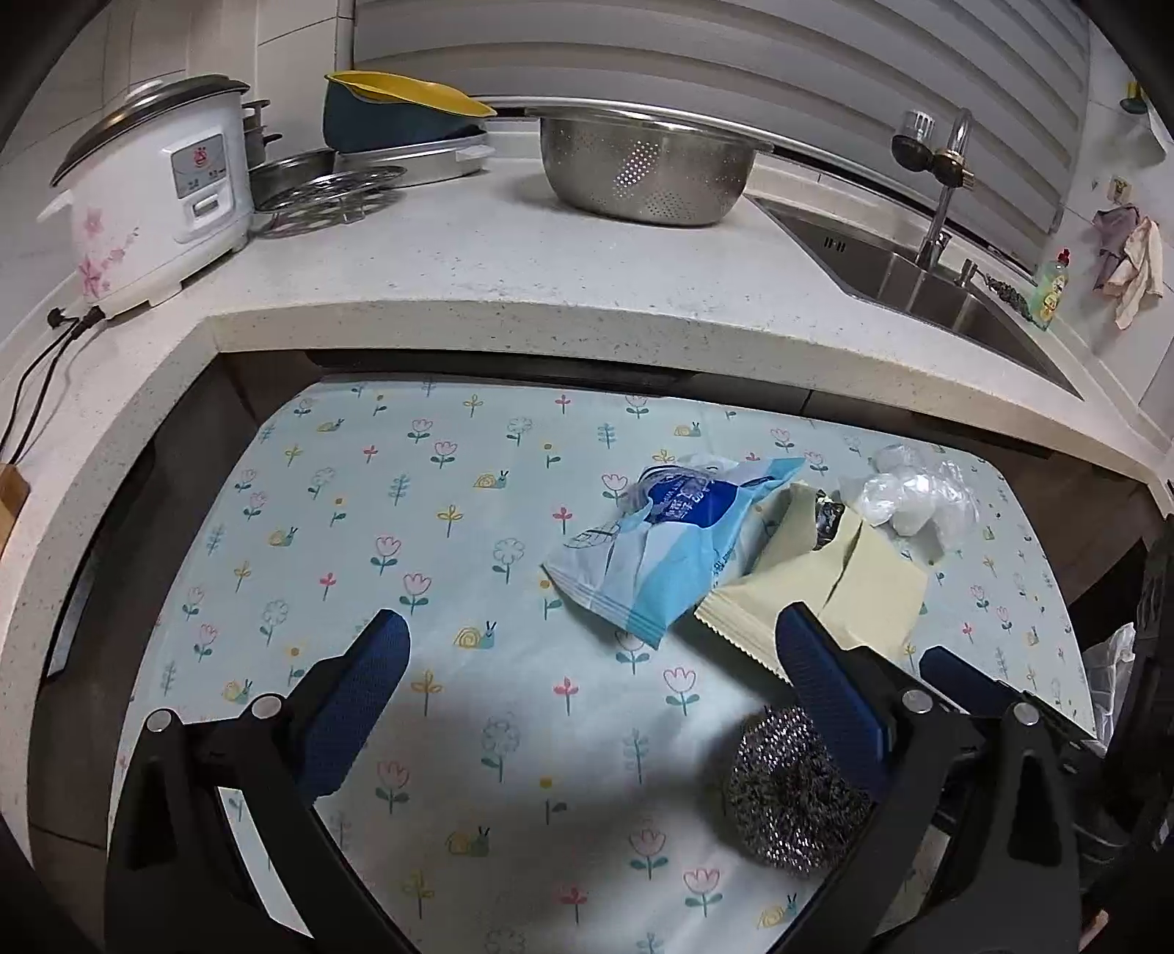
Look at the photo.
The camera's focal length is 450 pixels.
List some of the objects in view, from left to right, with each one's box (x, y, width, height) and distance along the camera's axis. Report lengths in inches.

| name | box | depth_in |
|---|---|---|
| stainless steel colander | [533, 107, 237, 119] | 13.9 |
| blue plastic package | [543, 458, 260, 190] | 7.2 |
| beige packet | [695, 484, 232, 194] | 6.5 |
| steel wool scrubber | [726, 706, 145, 169] | 4.7 |
| stainless steel sink | [754, 199, 325, 198] | 26.2 |
| clear plastic bag | [845, 444, 133, 106] | 9.1 |

